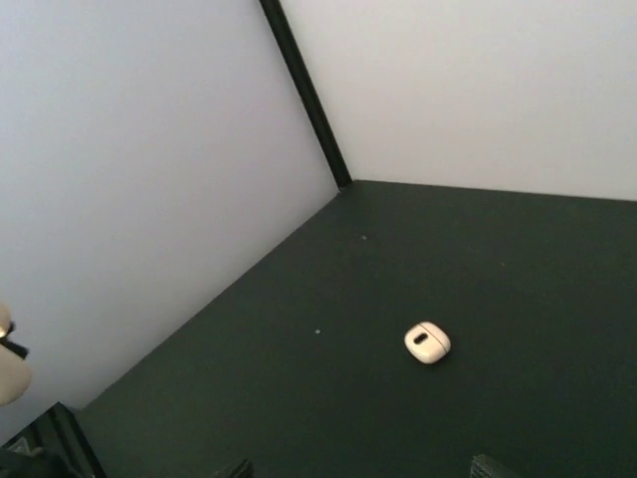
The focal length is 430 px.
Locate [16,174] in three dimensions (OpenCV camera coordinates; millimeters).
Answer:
(-436, -93, 653)

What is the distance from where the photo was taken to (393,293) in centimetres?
63.3

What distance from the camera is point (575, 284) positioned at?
508 millimetres

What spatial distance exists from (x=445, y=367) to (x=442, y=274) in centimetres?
17.0

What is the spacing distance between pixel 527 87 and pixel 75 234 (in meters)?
0.730

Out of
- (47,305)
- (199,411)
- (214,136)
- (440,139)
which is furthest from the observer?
(214,136)

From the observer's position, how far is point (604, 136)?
56.8 centimetres

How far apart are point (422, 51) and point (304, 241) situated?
41.1 centimetres

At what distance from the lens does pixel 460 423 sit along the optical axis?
42.8cm

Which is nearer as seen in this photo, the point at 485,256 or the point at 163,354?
the point at 485,256

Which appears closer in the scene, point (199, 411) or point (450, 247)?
point (199, 411)

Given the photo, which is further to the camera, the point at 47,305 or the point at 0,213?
the point at 47,305

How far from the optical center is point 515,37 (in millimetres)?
577

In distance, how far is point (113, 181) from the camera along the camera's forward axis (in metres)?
0.736

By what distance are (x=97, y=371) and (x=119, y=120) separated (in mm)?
426

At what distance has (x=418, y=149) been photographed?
0.831 metres

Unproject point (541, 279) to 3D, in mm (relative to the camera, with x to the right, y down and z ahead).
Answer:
(290, 52, 537)

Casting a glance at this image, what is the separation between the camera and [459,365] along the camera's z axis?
0.484m

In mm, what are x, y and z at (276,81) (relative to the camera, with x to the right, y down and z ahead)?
(-86, -329, 907)

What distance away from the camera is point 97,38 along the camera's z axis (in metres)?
0.690

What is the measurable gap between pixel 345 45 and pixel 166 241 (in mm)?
491

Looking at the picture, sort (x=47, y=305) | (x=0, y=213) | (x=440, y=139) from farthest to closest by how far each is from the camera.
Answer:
(x=440, y=139)
(x=47, y=305)
(x=0, y=213)

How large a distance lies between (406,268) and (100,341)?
20.95 inches
